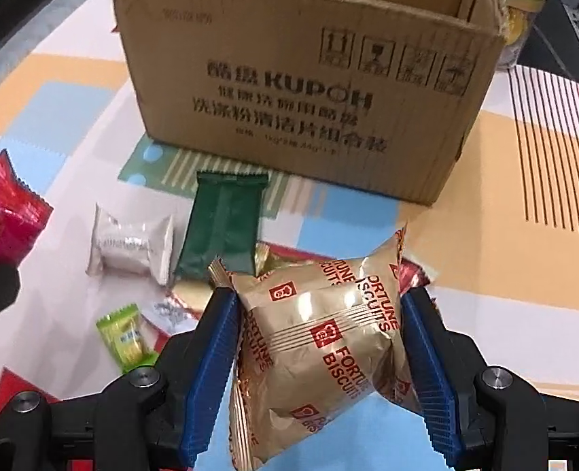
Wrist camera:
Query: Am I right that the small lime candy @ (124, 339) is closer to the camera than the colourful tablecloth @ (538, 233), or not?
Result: yes
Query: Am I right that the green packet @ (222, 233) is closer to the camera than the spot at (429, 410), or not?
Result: no
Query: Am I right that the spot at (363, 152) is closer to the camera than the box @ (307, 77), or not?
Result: no
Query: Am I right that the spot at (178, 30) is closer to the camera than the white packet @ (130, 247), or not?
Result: yes
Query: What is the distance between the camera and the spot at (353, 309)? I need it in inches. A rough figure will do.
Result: Depth: 4 in.
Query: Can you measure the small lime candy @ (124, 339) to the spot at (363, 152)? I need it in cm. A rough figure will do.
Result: About 20 cm, straight-line.
